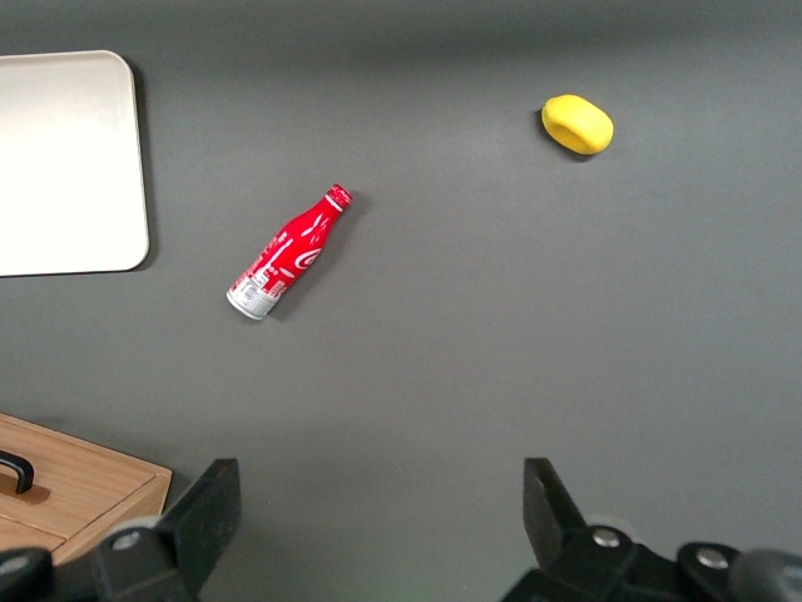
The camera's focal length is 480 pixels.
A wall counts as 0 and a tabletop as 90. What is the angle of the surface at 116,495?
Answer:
About 1 deg.
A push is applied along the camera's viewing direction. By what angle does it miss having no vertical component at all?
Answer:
About 84 deg.
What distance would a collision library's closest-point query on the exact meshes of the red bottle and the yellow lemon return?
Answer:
About 23.5 cm.
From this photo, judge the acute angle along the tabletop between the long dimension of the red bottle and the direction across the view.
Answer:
About 47 deg.
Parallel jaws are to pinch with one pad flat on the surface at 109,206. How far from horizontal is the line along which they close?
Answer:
About 90 deg.
